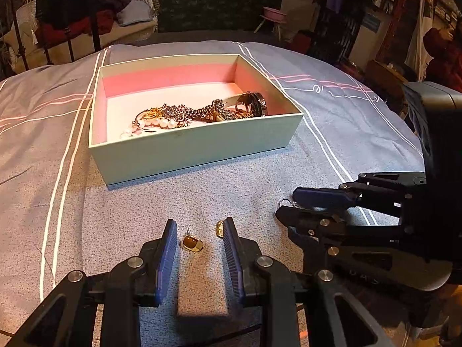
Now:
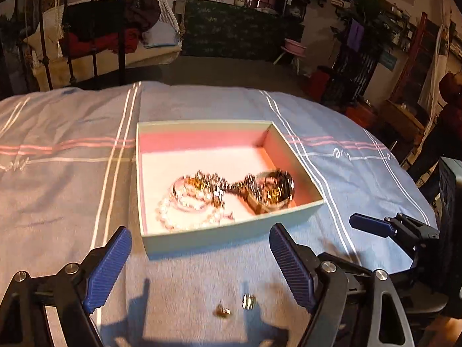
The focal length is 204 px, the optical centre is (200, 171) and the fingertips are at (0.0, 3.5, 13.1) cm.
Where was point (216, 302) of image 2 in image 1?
[183, 231]
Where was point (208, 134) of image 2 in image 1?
[172, 70]
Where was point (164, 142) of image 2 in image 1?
[128, 83]
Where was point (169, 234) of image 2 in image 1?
[119, 142]
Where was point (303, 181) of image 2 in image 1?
[276, 99]
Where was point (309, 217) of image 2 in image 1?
[289, 139]
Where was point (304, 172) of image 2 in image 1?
[276, 90]
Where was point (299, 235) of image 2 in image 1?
[280, 158]
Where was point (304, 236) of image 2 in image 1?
[287, 159]
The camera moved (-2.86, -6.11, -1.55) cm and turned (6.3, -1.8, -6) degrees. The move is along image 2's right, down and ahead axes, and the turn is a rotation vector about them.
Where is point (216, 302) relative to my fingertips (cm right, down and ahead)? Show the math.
Same point in image 1: (183, 231)
Lens distortion: too large to triangulate
Estimated depth ≈ 16.0 cm
Right of the camera ≈ 1.5 cm
Down from the camera ≈ 12.1 cm
From the fingertips = (right, down, depth) - fingertips = (1.5, 12.1, 16.0) - (0.0, 3.5, 13.1) = (1.5, 8.6, 2.9) cm
Between the fingers? no
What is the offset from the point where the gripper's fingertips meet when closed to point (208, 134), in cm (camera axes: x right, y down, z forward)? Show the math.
Same point in image 1: (172, 70)
Lens distortion: too large to triangulate
Estimated depth ≈ 28.4 cm
Right of the camera = (x - centre x) × depth / focal length = (208 - 200) × 28.4 / 204 = 1.1 cm
Down from the camera = (y - centre y) × depth / focal length = (134 - 171) × 28.4 / 204 = -5.2 cm
From the fingertips = (right, down, depth) - fingertips = (1.1, -5.2, 28.4) - (0.0, 3.5, 13.1) = (1.1, -8.7, 15.3) cm
Between the fingers? no
